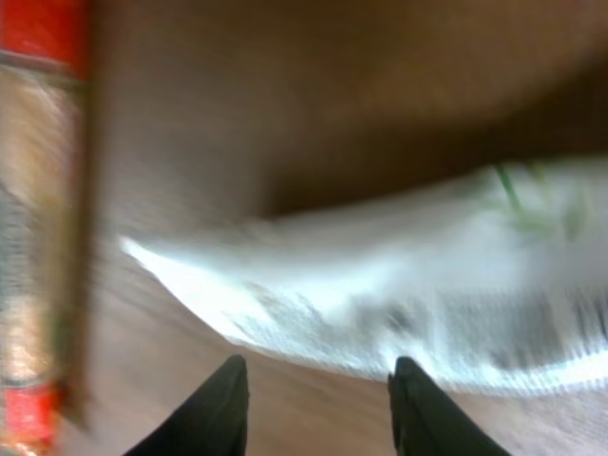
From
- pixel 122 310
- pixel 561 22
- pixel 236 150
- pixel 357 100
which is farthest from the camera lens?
pixel 122 310

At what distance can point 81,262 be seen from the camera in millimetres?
232

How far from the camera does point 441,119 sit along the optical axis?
142 millimetres

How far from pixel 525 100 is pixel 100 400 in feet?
0.94

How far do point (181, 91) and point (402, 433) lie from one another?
155mm

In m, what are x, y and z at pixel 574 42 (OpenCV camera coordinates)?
(0.083, -0.057, 0.122)

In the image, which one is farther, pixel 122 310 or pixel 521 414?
pixel 122 310

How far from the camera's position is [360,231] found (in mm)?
146

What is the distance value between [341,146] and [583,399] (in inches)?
5.32

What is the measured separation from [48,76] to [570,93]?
0.661ft

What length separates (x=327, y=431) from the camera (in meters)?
0.20

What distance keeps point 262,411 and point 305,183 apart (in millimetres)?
126

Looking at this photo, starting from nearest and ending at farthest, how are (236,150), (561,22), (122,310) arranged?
(561,22), (236,150), (122,310)

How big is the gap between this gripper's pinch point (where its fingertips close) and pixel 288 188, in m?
0.09

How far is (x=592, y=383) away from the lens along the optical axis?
0.15 metres

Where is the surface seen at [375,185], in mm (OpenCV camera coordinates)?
(28, -16, 158)

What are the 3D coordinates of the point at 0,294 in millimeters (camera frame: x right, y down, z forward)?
(-153, 34, 211)

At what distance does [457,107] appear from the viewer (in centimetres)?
13.9

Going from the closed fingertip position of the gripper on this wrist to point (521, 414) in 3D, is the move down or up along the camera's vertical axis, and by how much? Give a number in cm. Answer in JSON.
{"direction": "down", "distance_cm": 4.2}

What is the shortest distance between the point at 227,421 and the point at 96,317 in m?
0.20

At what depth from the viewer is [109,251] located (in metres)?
0.22

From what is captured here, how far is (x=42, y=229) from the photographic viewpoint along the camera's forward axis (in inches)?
8.09

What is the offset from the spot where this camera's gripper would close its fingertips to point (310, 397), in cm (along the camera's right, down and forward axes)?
(0.0, 4.9, 10.7)

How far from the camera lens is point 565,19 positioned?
0.12 m

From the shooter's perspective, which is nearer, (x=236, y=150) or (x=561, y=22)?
(x=561, y=22)

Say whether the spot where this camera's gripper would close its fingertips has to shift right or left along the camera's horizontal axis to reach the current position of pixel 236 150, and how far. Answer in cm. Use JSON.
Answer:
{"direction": "left", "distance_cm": 3.2}

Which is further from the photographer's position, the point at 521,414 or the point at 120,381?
the point at 120,381
